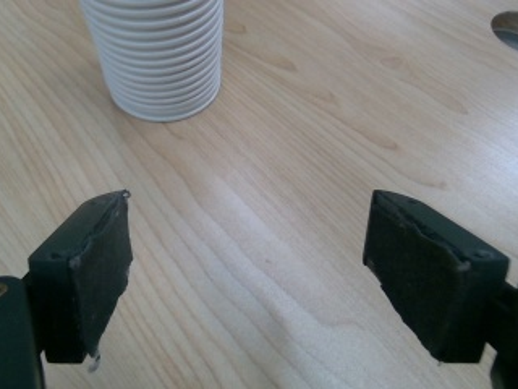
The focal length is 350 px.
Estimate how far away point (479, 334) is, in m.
0.07
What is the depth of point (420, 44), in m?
0.25
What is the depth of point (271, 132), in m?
0.21
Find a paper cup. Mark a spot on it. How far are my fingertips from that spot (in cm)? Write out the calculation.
Where the fingertips would meet: pixel (247, 214), depth ≈ 11.2 cm
Paper cup: pixel (156, 36), depth ≈ 16.3 cm
Forward = object depth − fingertip depth = 16.3 − 11.2 = 5.1 cm
Right of the fingertips ≈ -3.8 cm
Down from the fingertips ≈ -8.0 cm
Straight-line distance = √(forward² + right² + down²) = √(5.1² + (-3.8)² + (-8.0)²) = 10.2 cm
